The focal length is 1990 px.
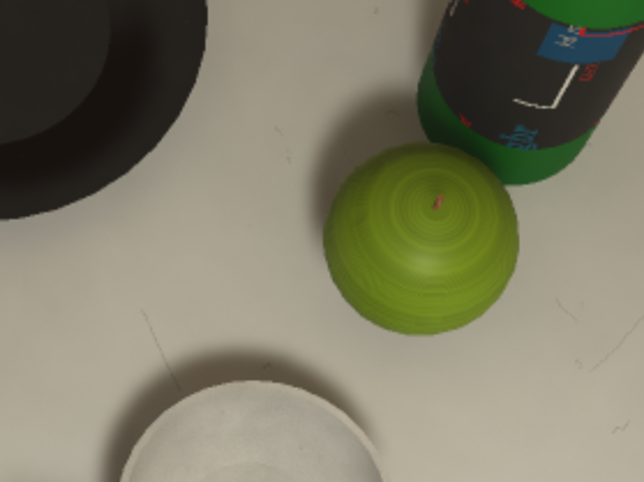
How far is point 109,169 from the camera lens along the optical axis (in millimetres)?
813

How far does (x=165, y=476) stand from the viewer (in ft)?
2.557

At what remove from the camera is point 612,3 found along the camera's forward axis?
0.695 meters

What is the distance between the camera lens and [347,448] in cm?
78.1

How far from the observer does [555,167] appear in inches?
33.24

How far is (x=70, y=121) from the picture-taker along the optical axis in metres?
0.834

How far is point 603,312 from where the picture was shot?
2.749ft

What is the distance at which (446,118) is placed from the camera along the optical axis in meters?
0.826
